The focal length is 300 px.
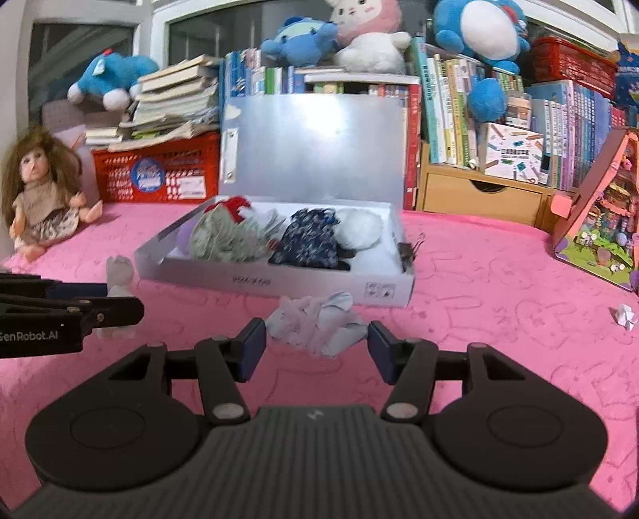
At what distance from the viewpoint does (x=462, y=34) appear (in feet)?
1.29

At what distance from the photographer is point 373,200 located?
48.7 cm

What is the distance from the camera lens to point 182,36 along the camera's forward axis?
66.9 cm

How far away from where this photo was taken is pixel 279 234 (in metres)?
0.42

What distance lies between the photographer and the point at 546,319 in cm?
24.5

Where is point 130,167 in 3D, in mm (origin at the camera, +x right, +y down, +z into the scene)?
(-424, -200, 561)

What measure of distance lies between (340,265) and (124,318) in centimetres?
22.9

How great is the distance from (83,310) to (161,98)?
1.731 feet

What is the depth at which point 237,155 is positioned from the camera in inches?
19.20

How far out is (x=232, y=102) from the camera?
47.2 centimetres

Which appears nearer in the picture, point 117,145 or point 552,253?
point 552,253

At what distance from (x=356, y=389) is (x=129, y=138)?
64.6 centimetres

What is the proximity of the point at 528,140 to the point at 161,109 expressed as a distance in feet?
2.31

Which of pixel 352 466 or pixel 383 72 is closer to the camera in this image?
pixel 352 466

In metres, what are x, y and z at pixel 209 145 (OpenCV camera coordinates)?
(-0.201, -0.202, 0.503)

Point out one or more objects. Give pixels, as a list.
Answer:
- doll (38, 192)
- small paper scrap (624, 315)

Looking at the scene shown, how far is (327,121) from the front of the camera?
1.568 feet
